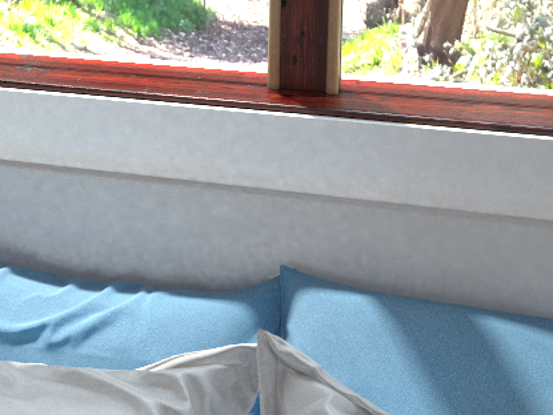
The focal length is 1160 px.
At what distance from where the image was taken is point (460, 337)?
2.23 metres

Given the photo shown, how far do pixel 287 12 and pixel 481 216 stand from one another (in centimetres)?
56

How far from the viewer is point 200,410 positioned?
2.07 meters

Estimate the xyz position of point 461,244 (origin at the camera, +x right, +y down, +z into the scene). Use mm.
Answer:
(349, 63, 2327)

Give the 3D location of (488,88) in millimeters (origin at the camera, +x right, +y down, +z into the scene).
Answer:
(420, -242, 2385)

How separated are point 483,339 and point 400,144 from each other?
390mm

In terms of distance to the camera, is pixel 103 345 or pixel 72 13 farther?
pixel 72 13

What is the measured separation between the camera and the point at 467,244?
91.5 inches

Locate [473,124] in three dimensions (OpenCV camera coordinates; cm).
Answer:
(37, -16, 229)

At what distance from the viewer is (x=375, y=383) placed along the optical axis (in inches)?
86.2

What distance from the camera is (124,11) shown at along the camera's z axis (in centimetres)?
248

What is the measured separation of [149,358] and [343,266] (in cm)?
43

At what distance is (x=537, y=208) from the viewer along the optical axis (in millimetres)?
2308

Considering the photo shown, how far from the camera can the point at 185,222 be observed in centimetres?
243

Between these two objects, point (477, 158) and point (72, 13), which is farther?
point (72, 13)

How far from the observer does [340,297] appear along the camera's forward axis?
2.29 meters

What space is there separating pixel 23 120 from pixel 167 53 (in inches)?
13.5

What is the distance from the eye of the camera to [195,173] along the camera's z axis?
7.98ft

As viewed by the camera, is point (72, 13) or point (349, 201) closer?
point (349, 201)

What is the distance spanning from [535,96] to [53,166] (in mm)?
998

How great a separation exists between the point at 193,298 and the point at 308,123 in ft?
1.36
